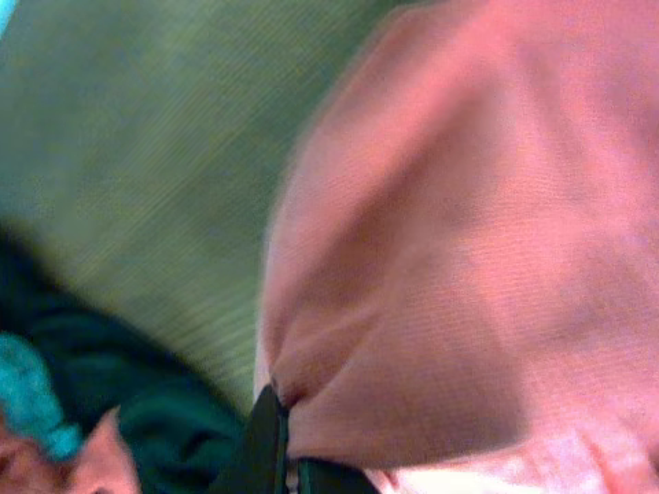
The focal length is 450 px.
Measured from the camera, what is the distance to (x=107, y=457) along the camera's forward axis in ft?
0.86

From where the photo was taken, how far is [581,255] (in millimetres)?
156

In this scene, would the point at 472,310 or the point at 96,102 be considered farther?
the point at 96,102

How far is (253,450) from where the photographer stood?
0.211 ft

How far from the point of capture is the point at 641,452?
161mm

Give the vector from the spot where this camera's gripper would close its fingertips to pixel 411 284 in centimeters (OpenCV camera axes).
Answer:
(3.4, -2.2, 5.2)

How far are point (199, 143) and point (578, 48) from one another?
15.9cm

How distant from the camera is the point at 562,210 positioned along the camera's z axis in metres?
0.15

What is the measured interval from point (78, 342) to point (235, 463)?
259 mm

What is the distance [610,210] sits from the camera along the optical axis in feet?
0.50

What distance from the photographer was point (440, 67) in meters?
0.15

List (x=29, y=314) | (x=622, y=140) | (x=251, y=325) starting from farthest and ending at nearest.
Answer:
(x=29, y=314)
(x=251, y=325)
(x=622, y=140)

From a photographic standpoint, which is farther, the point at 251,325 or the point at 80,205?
the point at 80,205

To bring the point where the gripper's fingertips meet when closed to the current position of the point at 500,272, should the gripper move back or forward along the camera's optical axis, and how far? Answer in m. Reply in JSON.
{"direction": "forward", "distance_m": 0.060}

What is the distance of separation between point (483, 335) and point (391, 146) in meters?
0.07

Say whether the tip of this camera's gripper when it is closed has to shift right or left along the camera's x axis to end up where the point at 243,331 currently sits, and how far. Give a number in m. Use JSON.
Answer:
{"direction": "left", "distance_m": 0.039}

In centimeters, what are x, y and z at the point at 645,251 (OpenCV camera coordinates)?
(10.3, 0.2, 15.2)

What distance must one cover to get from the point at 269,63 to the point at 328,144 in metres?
0.05

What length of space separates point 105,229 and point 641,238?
0.26 meters

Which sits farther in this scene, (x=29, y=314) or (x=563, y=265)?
(x=29, y=314)

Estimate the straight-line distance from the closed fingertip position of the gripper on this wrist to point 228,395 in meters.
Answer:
0.18

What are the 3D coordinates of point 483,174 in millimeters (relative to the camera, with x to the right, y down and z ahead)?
(52, -25, 156)

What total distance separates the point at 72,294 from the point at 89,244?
4.4cm

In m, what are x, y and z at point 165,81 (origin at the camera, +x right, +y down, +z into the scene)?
(-0.081, -0.082, 0.214)

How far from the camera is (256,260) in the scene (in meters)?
0.22

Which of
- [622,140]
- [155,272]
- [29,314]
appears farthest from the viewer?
[29,314]

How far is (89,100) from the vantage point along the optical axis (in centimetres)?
23.8
